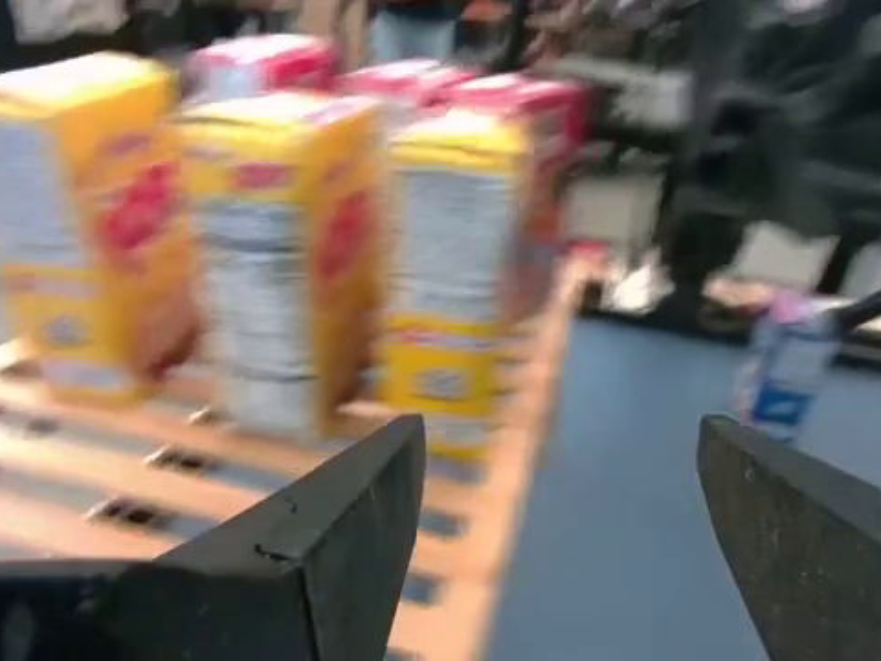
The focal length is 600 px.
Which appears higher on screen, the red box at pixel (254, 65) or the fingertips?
the red box at pixel (254, 65)

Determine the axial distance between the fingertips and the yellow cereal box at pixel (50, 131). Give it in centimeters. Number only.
9.9

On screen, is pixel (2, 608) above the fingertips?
no

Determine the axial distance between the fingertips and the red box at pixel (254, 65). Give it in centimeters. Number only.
22.7

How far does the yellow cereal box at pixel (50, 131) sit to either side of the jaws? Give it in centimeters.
15.5 left

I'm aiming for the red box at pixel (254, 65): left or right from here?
left

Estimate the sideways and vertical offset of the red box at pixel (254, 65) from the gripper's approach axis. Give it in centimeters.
13.9 left, 8.2 up

